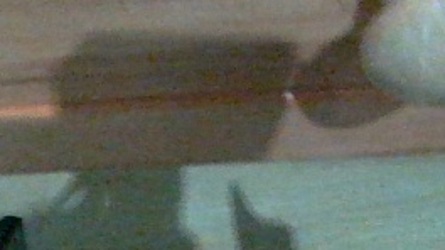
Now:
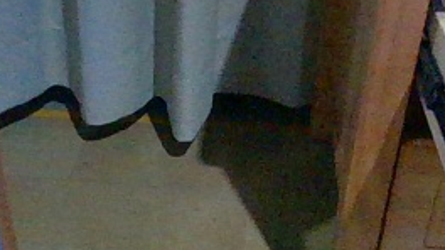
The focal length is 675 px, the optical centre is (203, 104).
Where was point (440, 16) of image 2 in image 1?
out of view
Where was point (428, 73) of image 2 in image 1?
out of view
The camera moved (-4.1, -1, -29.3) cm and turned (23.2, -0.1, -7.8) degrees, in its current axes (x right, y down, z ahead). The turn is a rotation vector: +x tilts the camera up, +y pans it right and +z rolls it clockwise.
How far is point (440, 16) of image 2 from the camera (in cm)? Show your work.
Same point in image 1: out of view, so can't triangulate
Depth by eye ≈ 49.1 cm
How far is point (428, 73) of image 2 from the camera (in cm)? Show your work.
Same point in image 1: out of view, so can't triangulate
Depth by eye ≈ 49.4 cm
